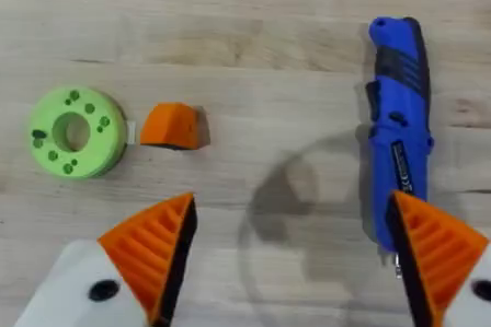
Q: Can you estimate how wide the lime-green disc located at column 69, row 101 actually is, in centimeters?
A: 9.0 cm.
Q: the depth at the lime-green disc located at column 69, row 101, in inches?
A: 14.9 in.
